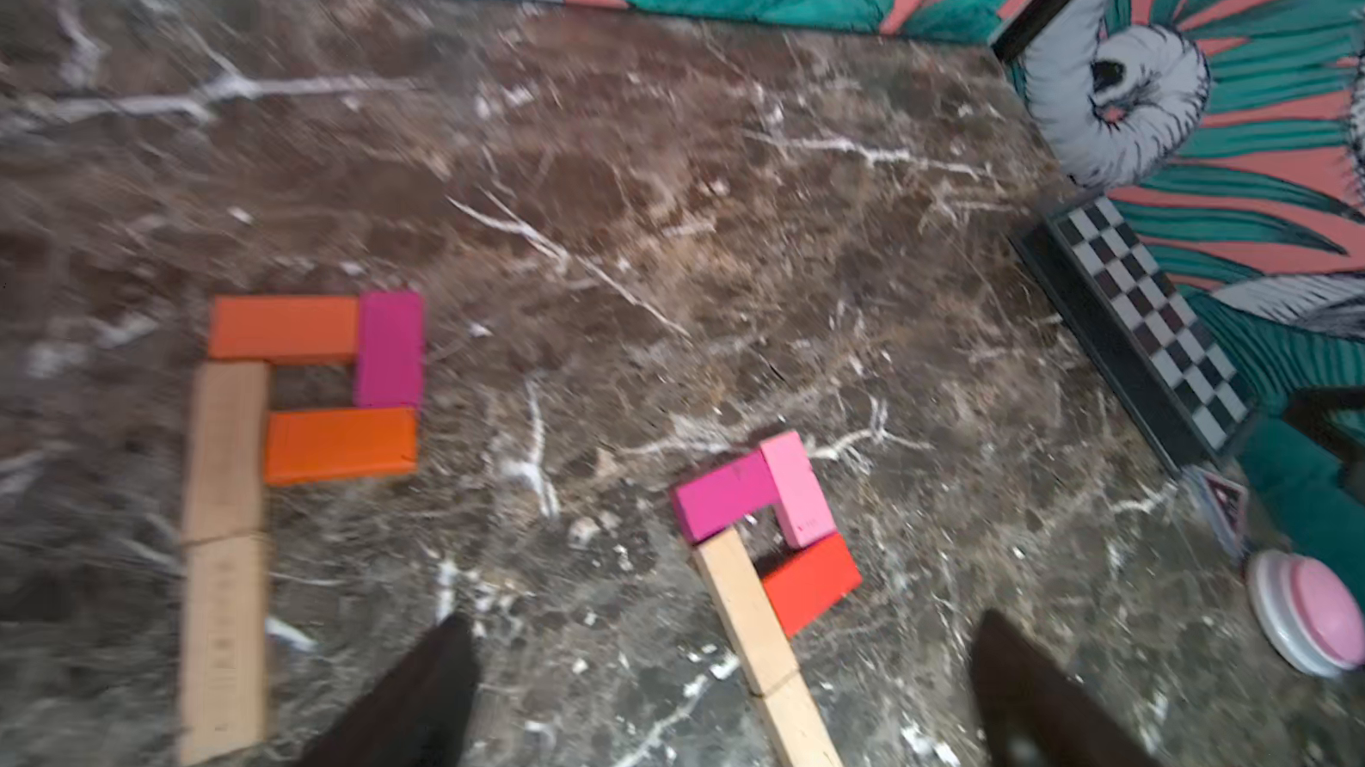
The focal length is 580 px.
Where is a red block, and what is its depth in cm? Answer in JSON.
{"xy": [814, 579], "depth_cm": 33.4}
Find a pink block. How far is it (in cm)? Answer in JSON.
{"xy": [390, 311], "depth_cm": 30.7}
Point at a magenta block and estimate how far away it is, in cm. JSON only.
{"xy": [734, 490], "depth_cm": 33.8}
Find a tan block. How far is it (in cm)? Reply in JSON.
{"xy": [762, 647], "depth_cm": 30.8}
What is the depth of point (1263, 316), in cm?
59.2
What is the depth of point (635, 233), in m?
0.406
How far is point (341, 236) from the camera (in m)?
0.328
